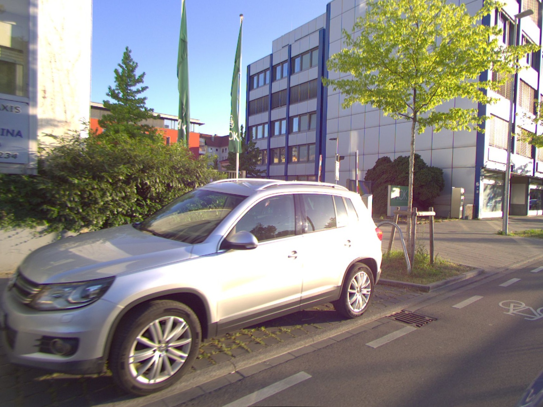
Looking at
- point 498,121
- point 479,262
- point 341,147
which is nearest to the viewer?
point 479,262

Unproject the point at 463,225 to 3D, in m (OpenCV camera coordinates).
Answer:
(8.79, 0.96, 15.12)

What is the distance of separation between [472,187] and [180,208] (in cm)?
2106

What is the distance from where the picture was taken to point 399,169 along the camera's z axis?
66.9 ft

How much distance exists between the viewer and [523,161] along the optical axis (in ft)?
78.8

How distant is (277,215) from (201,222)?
3.30 feet

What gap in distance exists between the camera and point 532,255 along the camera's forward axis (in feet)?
29.1

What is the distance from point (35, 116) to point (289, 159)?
109 feet

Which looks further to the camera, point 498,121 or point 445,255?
point 498,121

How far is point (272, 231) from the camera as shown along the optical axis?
4.05 meters

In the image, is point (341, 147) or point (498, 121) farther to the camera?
point (341, 147)

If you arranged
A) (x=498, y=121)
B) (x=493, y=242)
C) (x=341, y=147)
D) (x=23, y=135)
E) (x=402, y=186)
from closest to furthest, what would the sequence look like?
1. (x=23, y=135)
2. (x=493, y=242)
3. (x=402, y=186)
4. (x=498, y=121)
5. (x=341, y=147)

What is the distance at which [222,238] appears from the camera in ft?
15.1

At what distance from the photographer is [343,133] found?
93.6 ft

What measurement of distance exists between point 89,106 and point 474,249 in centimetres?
1019

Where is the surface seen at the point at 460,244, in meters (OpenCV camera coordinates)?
(5.58, 1.16, 9.72)

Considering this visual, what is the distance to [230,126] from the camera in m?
13.3

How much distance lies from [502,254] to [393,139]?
17132mm

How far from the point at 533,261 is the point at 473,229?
5.76 m

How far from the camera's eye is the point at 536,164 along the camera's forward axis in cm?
2578

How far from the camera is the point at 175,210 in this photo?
162 inches

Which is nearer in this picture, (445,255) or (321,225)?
(321,225)

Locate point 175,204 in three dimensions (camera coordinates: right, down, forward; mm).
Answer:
(-1111, 13, 3952)
